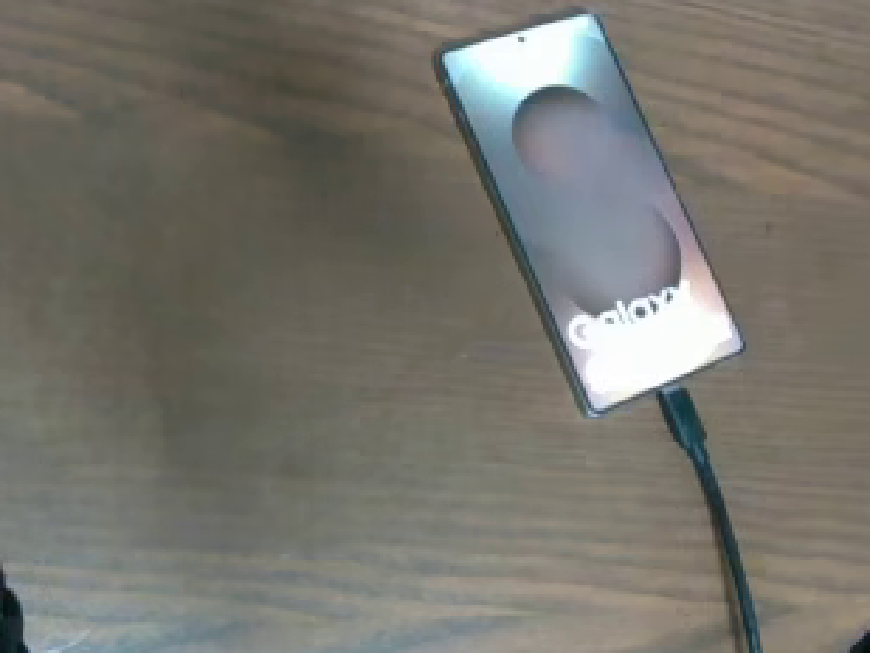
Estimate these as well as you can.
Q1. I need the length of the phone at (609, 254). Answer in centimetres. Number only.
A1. 16.0

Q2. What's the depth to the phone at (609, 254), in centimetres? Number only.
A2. 37.8

